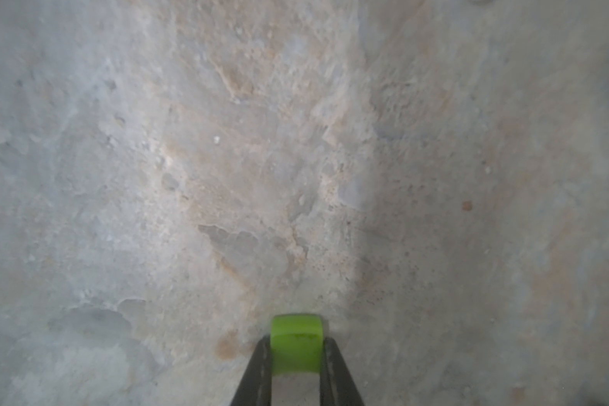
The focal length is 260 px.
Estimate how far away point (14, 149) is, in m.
0.076
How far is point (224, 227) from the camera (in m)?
0.086
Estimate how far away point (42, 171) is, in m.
0.078
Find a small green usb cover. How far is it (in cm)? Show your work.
Position in the image: (297, 329)
Endpoints: (269, 345), (323, 342)
Size in pixels = √((323 - 269)² + (345 - 342)²) = 54 px
Physical size ≈ 1.8 cm
Depth = focal length · physical size / size in pixels = 260 · 1.8 / 54 = 8.7 cm
